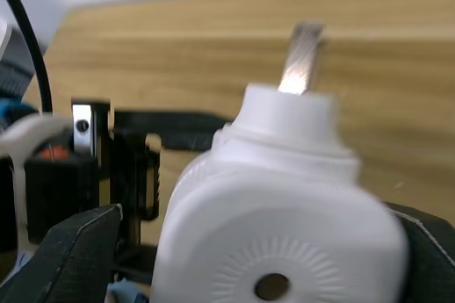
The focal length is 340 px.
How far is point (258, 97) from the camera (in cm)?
8.1
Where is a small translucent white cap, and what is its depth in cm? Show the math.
Pixel: (293, 121)
Edge pixels: (288, 146), (298, 95)
Span in the image = √((298 − 288)² + (146 − 95)²) = 52 px
Actual span ≈ 1.2 cm
Distance = focal length × actual span / span in the image = 340 × 1.2 / 52 = 7.8 cm
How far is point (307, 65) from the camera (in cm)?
8.6
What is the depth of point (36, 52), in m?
0.165
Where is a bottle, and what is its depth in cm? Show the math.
Pixel: (279, 268)
Edge pixels: (162, 225), (405, 265)
Span in the image = √((405 − 162)² + (265 − 225)²) = 246 px
Actual span ≈ 5.5 cm
Distance = focal length × actual span / span in the image = 340 × 5.5 / 246 = 7.6 cm
